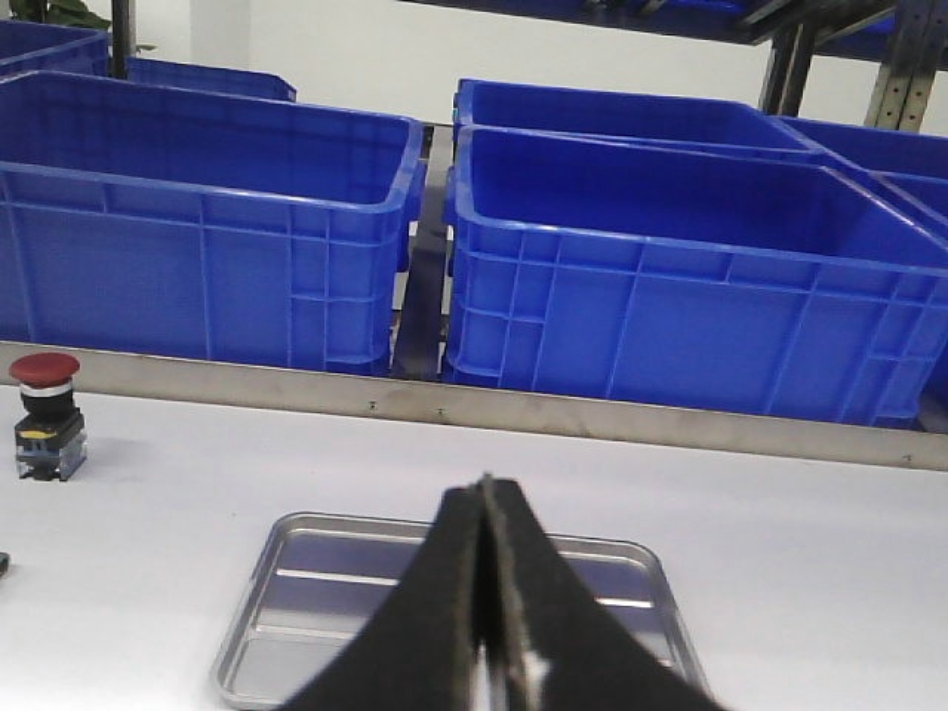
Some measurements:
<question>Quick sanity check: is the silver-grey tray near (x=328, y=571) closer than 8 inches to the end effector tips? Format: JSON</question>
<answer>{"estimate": false}</answer>
